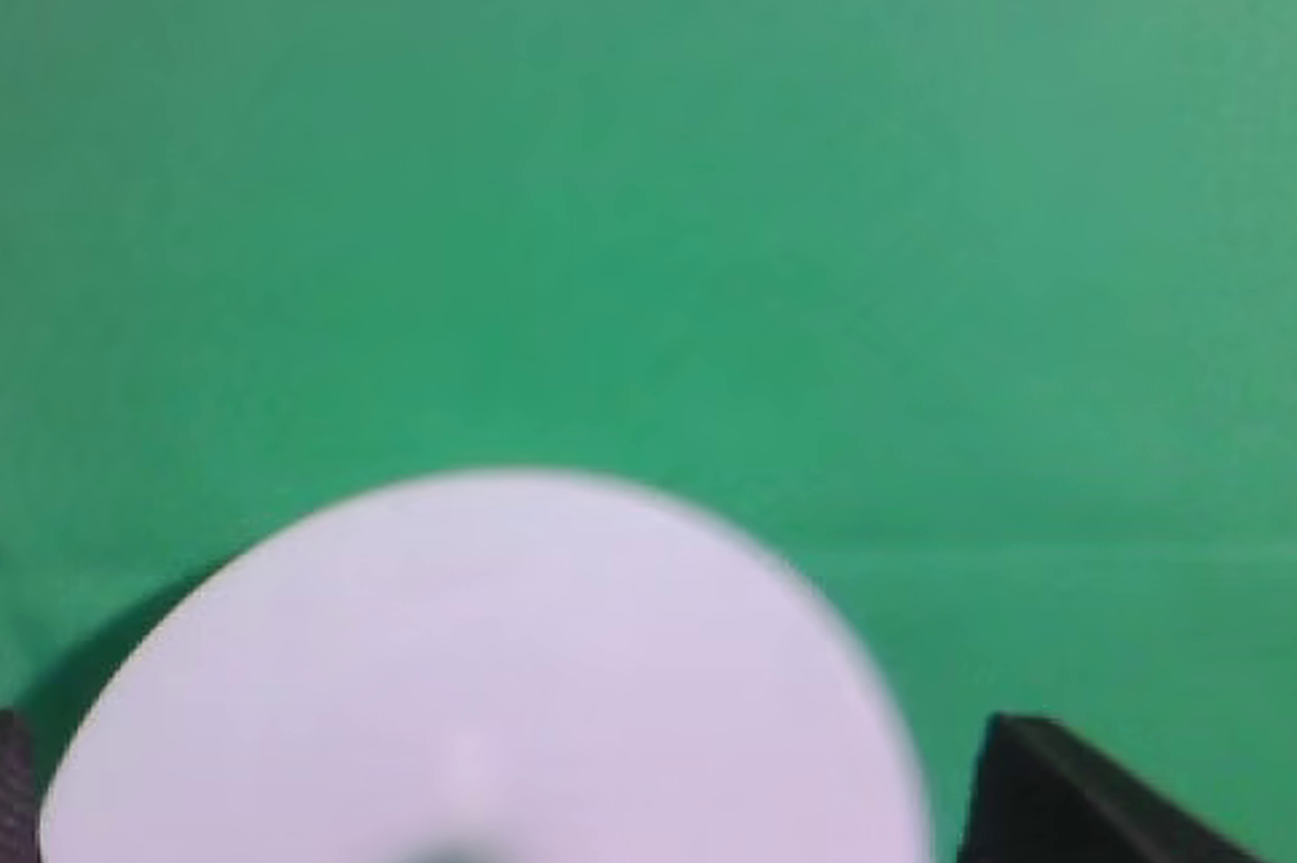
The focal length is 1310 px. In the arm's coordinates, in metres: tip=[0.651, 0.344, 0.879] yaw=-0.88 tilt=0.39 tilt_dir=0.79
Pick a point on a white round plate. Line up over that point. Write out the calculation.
White round plate: pixel (539, 647)
Where the gripper would land: (522, 702)
Offset right in the image ≈ 0.003 m
Offset up in the image ≈ 0.008 m
Image right, in the arm's axes = (cos(yaw), sin(yaw)) = (cos(-0.88), sin(-0.88)) = (0.637, -0.771)
Image up, in the arm's axes = (-sin(yaw), cos(yaw)) = (0.771, 0.637)
Move = offset right × image right + offset up × image up = 0.003 × (0.637, -0.771) + 0.008 × (0.771, 0.637) = (0.008, 0.003) m
Goal = tip + move = (0.651, 0.344) + (0.008, 0.003) = (0.659, 0.347) m
Length of the move = √(0.008² + 0.003²) = 0.009 m
Lined up before moving (within 0.02 m)? 0.009 < 0.02, so yes
